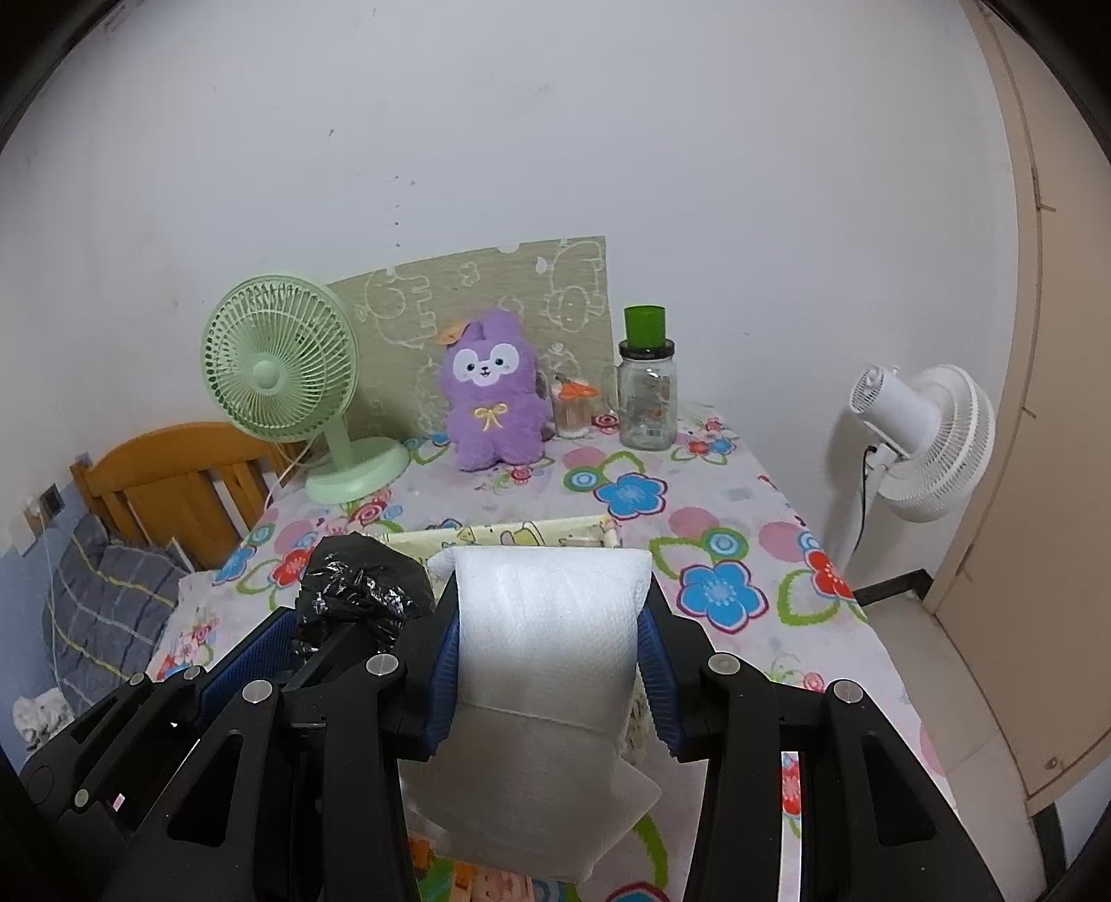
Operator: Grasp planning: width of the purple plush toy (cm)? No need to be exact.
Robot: 12 cm
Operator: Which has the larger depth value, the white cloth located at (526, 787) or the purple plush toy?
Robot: the purple plush toy
